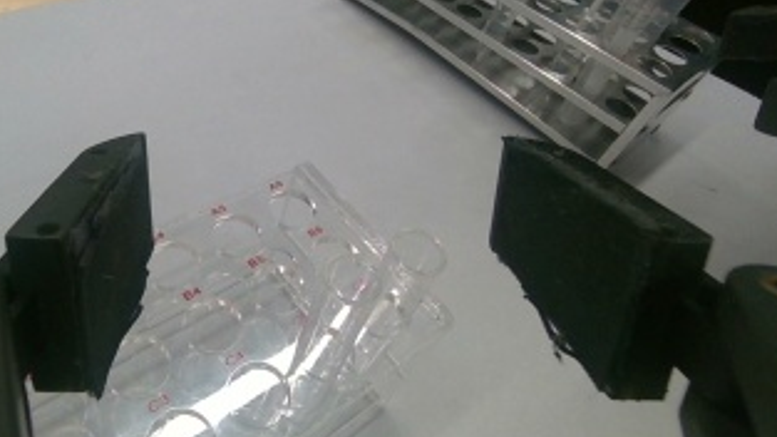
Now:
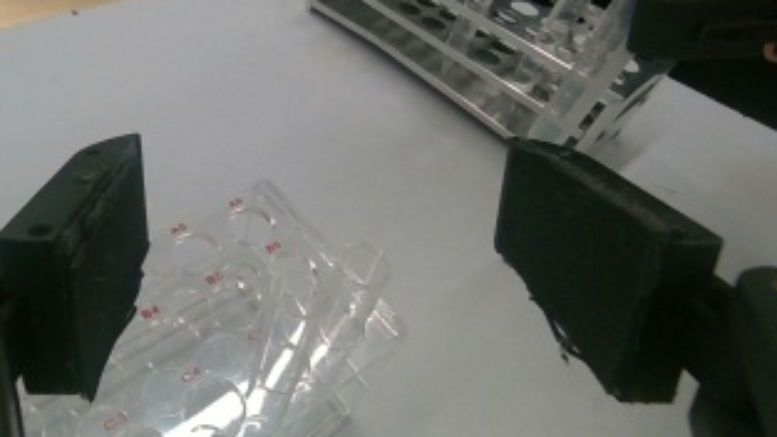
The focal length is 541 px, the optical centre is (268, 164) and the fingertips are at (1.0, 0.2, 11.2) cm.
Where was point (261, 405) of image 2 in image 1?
[297, 392]
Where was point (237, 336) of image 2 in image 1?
[277, 320]
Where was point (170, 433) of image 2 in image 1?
[209, 416]
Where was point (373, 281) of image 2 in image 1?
[426, 268]
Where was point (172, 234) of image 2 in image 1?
[212, 215]
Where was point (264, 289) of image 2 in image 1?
[306, 273]
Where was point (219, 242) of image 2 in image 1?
[259, 224]
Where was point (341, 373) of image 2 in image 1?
[380, 362]
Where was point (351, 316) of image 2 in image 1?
[396, 304]
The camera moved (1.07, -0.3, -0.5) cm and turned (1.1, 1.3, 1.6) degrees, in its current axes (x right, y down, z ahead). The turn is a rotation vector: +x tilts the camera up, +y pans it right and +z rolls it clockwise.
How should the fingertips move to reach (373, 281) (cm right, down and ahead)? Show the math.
Match in image 1: (426, 268)
Lens distortion: small
Without the rotation = (426, 268) rotated by (-1.1, -1.3, -1.6) degrees = (416, 274)
Parallax in x = 416 - 373 = 43 px
Pixels from centre = 416 - 268 = 148 px
Depth = (focal length × move right - pixels from centre × move ahead) / parallax = (541 × 1.07 - 148 × (-0.5)) / 43 = (578.87 - (-74)) / 43 = 652.87 / 43 = 15.2 cm
Right of the camera = (x - centre x) × depth / focal length = (373 - 268) × 15.2 / 541 = 3.0 cm
Down from the camera = (y - centre y) × depth / focal length = (281 - 164) × 15.2 / 541 = 3.3 cm
Offset = (right, down, depth) - fingertips = (3.0, 3.3, 15.2) - (1.0, 0.2, 11.2) = (2.0, 3.1, 4.0) cm
Would closing now pinch that exact spot? no
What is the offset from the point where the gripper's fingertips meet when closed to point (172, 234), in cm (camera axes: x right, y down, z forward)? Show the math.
Match in image 1: (212, 215)
Lens distortion: small
Without the rotation = (212, 215) rotated by (-1.1, -1.3, -1.6) degrees = (201, 227)
Parallax in x = 201 - 172 = 29 px
Pixels from centre = 201 - 268 = -67 px
Depth = (focal length × move right - pixels from centre × move ahead) / parallax = (541 × 1.07 - (-67) × (-0.5)) / 29 = (578.87 - 33.5) / 29 = 545.37 / 29 = 18.8 cm
Right of the camera = (x - centre x) × depth / focal length = (172 - 268) × 18.8 / 541 = -3.3 cm
Down from the camera = (y - centre y) × depth / focal length = (234 - 164) × 18.8 / 541 = 2.4 cm
Offset = (right, down, depth) - fingertips = (-3.3, 2.4, 18.8) - (1.0, 0.2, 11.2) = (-4.3, 2.2, 7.6) cm
Would closing now pinch that exact spot? no
